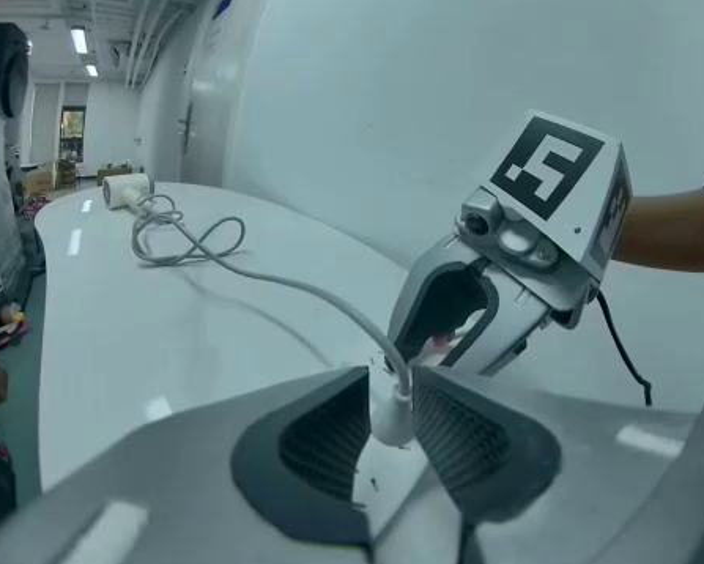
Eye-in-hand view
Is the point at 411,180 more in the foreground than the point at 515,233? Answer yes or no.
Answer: No.
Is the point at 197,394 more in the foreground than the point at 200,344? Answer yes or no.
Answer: Yes.
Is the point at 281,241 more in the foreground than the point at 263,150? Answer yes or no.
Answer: Yes.
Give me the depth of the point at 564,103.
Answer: The point at 564,103 sits about 21.0 cm away.
